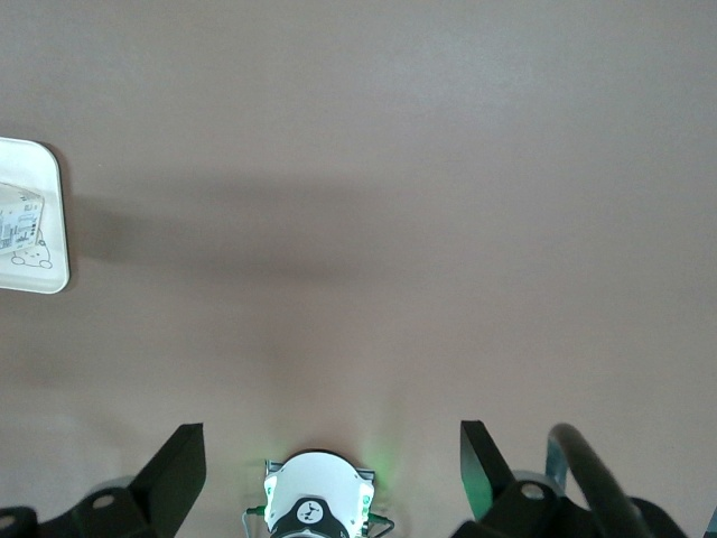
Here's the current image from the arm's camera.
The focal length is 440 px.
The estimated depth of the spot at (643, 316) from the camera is 61.8cm.
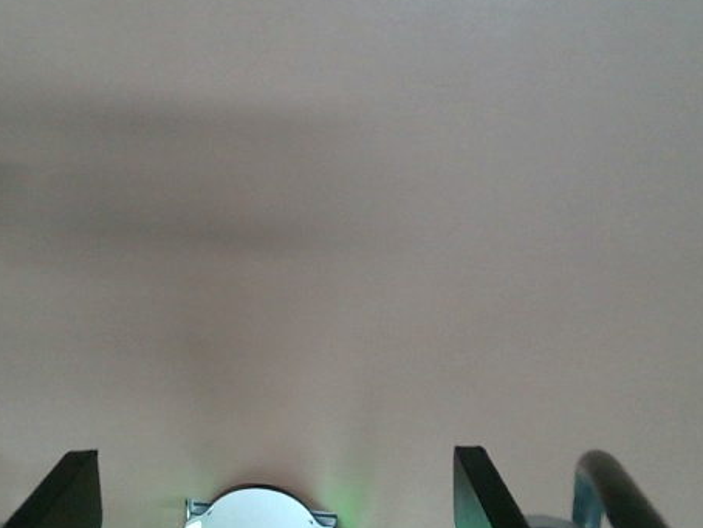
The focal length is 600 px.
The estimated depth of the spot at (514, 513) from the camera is 12.0cm.
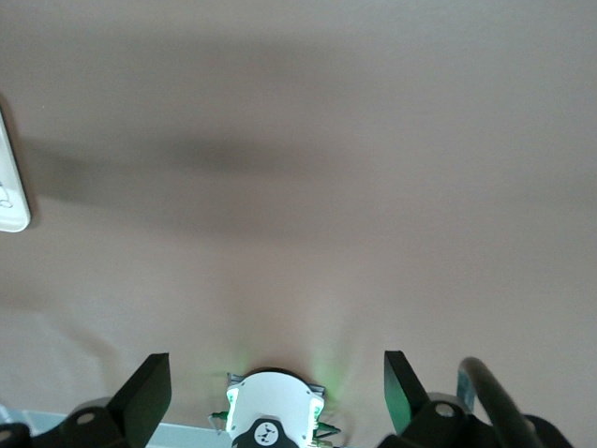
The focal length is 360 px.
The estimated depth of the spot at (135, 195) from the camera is 51.2cm.
